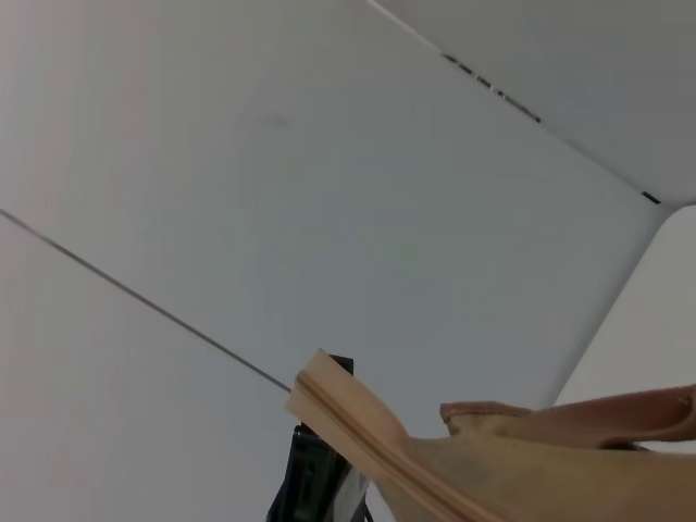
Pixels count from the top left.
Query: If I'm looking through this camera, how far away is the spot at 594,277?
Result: 742 millimetres
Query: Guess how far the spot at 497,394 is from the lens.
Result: 731 millimetres
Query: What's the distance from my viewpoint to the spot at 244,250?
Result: 706 millimetres
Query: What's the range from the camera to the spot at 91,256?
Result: 689 millimetres
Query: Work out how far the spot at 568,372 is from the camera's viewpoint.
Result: 741 millimetres
